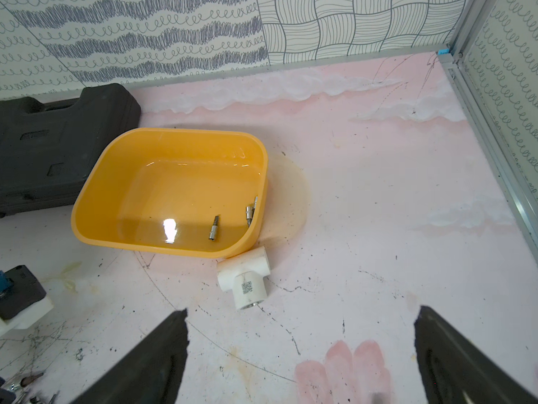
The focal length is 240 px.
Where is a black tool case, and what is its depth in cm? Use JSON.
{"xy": [37, 145], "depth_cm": 36.1}
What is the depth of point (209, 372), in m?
0.275
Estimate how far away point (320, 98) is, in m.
0.445
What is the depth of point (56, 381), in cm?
28.3
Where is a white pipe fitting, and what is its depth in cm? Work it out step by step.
Pixel: (242, 271)
Opposite edges: (221, 288), (270, 271)
Size in the image = sqrt((270 - 221)^2 + (288 - 271)^2) = 52 px
Real size ≈ 6.0 cm
Distance = focal length * real size / size in the image = 240 * 6.0 / 52 = 27.7 cm
